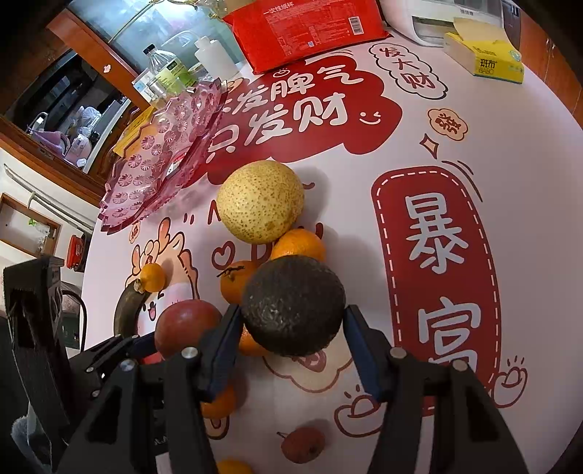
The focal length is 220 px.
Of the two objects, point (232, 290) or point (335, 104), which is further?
point (335, 104)

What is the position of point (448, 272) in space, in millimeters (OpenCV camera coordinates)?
(119, 17, 139)

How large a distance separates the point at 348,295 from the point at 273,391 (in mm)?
101

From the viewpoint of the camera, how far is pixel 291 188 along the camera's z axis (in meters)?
0.151

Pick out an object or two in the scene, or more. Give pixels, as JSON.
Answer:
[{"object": "yellow tissue box", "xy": [488, 61]}, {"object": "red packet", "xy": [306, 28]}, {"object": "small red fruit", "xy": [302, 445]}]

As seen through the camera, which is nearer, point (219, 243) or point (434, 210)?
point (434, 210)

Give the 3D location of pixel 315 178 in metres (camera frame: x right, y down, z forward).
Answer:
(0.022, -0.069, 0.206)

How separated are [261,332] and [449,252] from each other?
14.8 centimetres

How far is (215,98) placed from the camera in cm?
24.8

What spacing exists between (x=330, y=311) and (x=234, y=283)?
0.282ft

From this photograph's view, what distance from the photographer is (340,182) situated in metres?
0.195

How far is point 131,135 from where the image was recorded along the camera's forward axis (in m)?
0.412

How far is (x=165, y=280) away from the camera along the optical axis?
23.7cm

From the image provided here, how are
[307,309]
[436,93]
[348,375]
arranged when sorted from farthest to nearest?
[436,93], [348,375], [307,309]

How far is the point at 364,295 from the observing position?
158mm

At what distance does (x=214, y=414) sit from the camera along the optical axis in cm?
13.7

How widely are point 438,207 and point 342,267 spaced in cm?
9.8

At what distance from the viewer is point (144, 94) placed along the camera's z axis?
414 millimetres
